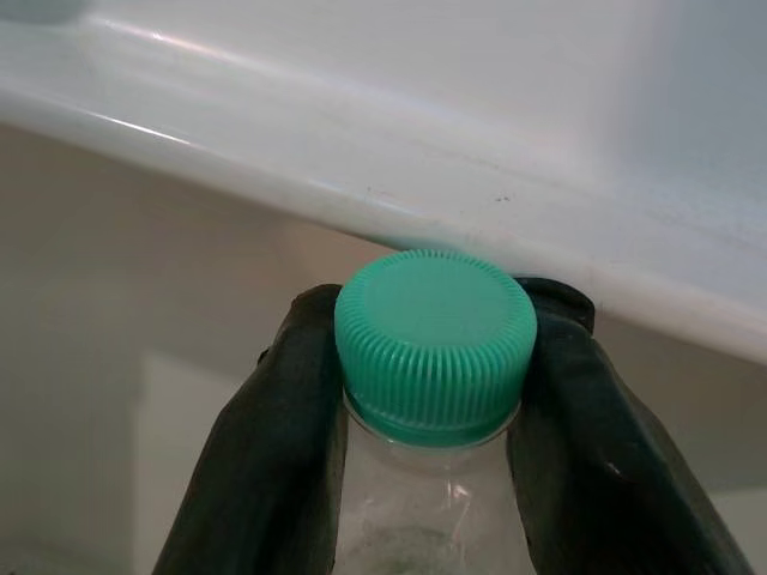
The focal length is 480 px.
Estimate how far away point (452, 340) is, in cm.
6.8
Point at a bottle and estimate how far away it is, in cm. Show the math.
Position in the image: (435, 326)
Opposite edges: (350, 412), (513, 413)
Size in the image = √((513 − 350)² + (413 − 412)²) = 163 px
True size ≈ 2.5 cm
Distance = focal length × true size / size in the image = 480 × 2.5 / 163 = 7.4 cm
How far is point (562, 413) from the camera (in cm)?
6.2
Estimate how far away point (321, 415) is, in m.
0.062
